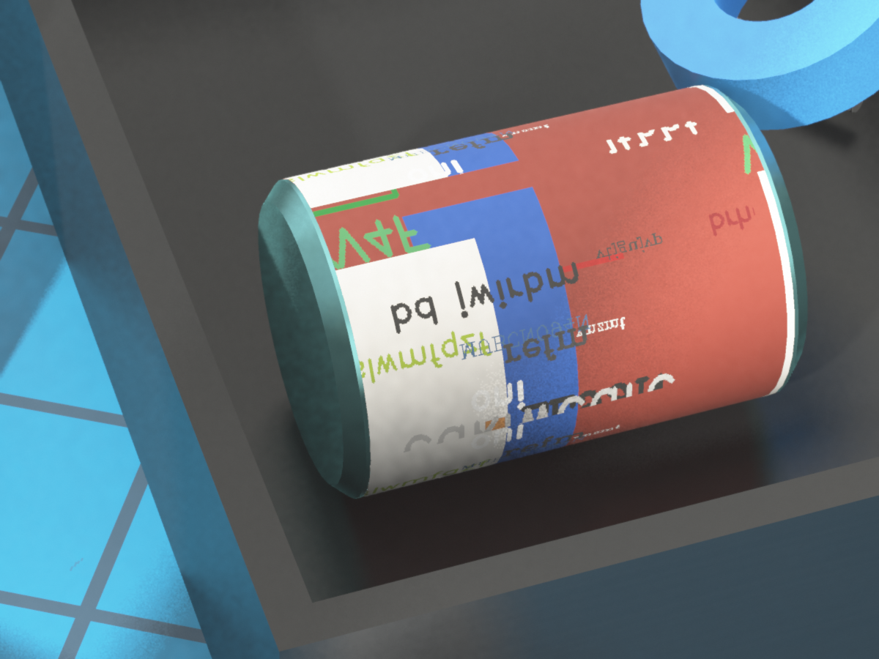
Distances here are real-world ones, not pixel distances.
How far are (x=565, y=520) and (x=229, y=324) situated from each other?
0.335 ft

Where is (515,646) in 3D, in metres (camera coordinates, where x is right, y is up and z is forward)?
(0.015, -0.063, 0.630)

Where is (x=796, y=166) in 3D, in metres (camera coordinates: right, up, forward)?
(0.092, 0.042, 0.810)

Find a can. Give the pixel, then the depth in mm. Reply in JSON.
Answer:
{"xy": [532, 288], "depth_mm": 688}

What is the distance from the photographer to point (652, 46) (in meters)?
0.843

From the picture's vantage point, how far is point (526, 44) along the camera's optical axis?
844mm

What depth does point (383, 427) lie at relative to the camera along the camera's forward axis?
2.252ft

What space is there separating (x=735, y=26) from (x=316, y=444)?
0.138 meters

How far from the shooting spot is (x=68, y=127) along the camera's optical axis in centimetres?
72.7

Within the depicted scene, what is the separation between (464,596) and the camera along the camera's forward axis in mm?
616

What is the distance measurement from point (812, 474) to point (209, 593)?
5.31 inches

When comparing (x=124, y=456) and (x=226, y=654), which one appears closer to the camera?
(x=226, y=654)

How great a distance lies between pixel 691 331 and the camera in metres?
0.700

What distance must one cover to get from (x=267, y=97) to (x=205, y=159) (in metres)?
0.029

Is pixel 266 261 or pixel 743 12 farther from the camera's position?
pixel 743 12

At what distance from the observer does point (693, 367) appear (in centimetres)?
70.6

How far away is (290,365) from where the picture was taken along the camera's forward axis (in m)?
0.731

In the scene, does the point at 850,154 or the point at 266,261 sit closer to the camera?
the point at 266,261
